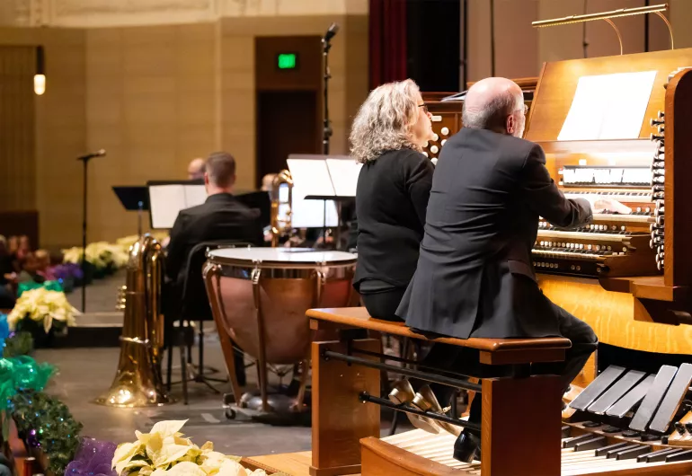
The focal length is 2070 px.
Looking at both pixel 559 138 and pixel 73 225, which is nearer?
pixel 559 138

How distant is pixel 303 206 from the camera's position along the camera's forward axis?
1215 cm

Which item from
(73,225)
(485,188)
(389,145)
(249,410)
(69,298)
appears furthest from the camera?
(73,225)

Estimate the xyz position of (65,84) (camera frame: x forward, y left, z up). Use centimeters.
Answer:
(2737, 371, 202)

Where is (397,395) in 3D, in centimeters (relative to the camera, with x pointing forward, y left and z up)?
(785, -20, -60)

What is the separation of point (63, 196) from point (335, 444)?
1991 centimetres

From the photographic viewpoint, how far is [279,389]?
12.8 m

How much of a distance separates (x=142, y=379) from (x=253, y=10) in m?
14.2

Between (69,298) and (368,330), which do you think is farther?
(69,298)

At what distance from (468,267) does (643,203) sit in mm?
1772

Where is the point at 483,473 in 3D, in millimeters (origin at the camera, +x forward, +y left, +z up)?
(6588, -436, -750)

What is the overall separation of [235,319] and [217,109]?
15.7 metres

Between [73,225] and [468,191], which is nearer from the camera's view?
[468,191]

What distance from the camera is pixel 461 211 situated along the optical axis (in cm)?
678

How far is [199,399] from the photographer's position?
12.4 metres

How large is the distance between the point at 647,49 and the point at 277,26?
480 inches

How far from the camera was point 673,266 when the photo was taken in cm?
649

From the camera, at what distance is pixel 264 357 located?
36.8 feet

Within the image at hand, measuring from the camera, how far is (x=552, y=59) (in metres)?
15.6

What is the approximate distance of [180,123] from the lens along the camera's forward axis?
89.1 feet

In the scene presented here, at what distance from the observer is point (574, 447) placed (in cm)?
819

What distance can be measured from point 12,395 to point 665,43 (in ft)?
23.3

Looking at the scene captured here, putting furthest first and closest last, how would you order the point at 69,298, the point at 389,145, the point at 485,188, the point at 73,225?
the point at 73,225
the point at 69,298
the point at 389,145
the point at 485,188
